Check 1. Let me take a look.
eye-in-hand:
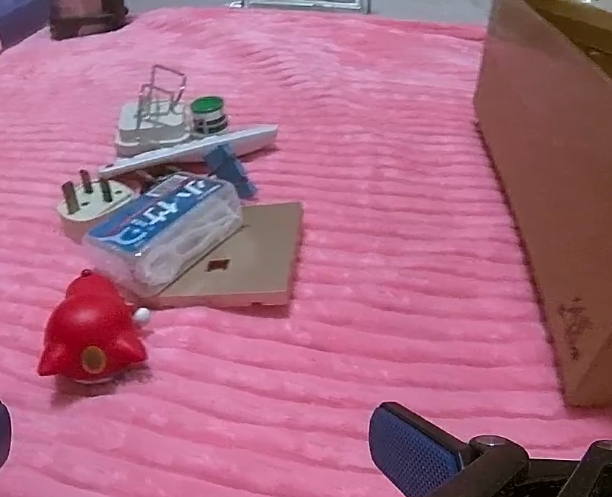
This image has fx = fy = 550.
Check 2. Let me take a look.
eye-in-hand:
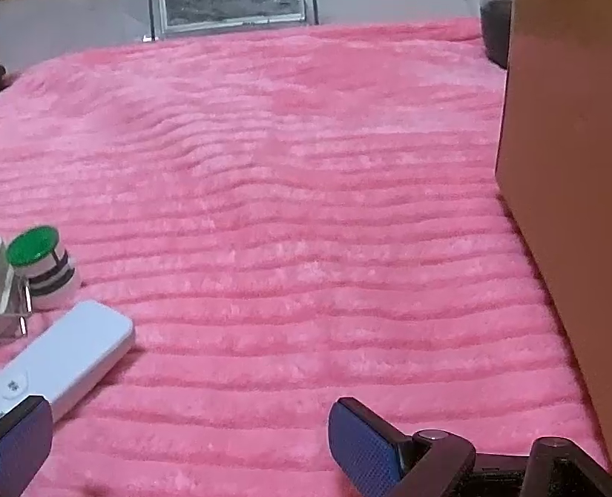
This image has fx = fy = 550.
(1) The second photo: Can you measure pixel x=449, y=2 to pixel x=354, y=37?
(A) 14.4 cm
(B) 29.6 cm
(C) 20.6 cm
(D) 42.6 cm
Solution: B
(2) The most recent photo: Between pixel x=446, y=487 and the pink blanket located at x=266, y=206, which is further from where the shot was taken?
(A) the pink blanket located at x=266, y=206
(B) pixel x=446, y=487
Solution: A
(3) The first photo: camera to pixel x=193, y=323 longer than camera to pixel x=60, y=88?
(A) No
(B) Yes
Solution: A
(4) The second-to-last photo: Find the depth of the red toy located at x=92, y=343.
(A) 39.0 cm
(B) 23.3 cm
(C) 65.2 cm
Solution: B
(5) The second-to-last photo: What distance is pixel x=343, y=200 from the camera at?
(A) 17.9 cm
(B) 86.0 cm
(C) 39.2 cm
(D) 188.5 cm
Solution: C
